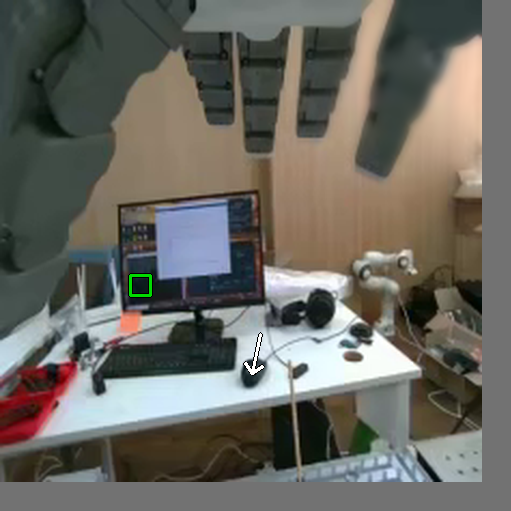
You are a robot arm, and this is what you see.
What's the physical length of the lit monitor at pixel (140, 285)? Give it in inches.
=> about 20.5 inches
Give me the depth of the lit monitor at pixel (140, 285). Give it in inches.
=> about 43.1 inches
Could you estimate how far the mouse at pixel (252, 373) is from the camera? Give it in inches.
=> about 31.9 inches
